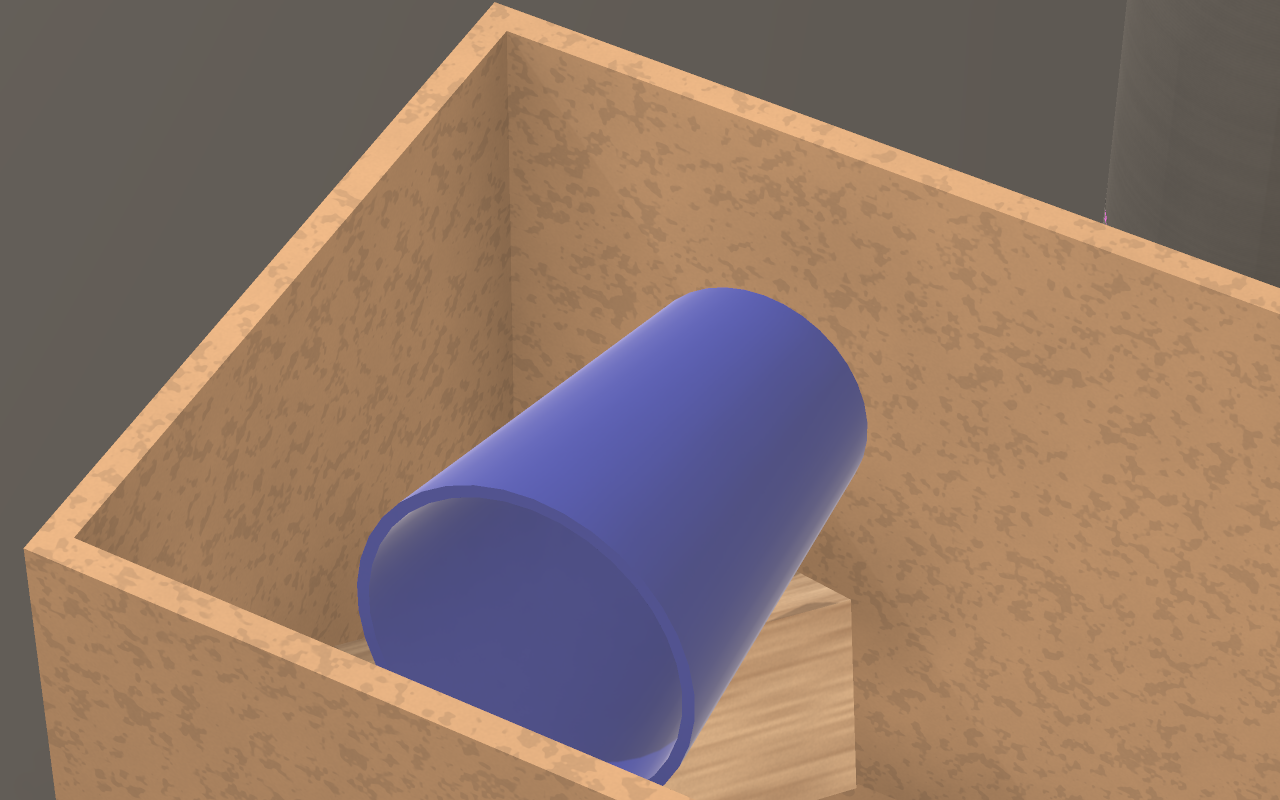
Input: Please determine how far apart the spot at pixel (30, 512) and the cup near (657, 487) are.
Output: 34.3 cm
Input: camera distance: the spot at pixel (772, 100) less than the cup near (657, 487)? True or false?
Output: false
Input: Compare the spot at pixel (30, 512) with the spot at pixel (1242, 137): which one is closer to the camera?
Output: the spot at pixel (1242, 137)
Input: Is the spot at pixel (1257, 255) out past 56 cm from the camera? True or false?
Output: true
